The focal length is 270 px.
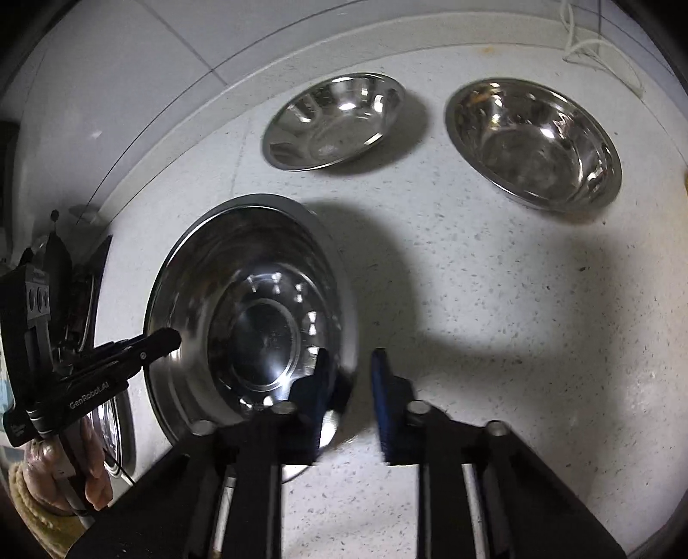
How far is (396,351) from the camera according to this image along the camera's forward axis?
14.5 cm

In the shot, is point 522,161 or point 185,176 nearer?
point 522,161

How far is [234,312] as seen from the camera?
185mm

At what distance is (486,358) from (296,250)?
13.1 centimetres

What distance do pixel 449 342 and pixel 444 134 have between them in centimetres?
16.0

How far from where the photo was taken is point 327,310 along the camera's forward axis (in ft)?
0.514

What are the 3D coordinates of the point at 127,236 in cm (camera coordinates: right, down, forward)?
(-44.3, -10.7, 38.8)

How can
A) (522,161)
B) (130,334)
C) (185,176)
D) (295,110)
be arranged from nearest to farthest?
1. (522,161)
2. (295,110)
3. (130,334)
4. (185,176)

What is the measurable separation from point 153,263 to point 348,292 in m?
0.316

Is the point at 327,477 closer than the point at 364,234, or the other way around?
the point at 327,477

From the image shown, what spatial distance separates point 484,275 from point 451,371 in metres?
0.058

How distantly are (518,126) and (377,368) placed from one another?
212 millimetres

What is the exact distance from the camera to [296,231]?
15.1 cm

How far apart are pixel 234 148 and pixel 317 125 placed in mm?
135

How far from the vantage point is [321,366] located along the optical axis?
4.24 inches

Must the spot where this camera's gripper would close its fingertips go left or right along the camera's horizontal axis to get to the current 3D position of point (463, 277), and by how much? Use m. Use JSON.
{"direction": "right", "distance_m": 0.067}

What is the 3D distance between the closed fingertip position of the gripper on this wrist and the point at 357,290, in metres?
0.051

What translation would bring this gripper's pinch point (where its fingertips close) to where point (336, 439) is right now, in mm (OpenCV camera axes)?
(-7, 54, 11)

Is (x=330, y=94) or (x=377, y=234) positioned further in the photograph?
(x=330, y=94)

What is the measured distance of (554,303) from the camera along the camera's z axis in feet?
0.380

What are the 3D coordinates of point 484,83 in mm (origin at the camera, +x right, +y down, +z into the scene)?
(117, -175, 149)

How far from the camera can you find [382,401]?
0.083 metres

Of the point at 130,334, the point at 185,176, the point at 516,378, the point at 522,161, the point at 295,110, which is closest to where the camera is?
the point at 516,378

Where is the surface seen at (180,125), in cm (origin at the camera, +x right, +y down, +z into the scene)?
(-29.4, -29.0, 33.2)

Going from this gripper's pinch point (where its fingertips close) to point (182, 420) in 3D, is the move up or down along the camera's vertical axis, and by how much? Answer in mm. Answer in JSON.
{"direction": "down", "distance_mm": 57}

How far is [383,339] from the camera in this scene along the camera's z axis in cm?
14.9

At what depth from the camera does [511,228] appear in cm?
13.8
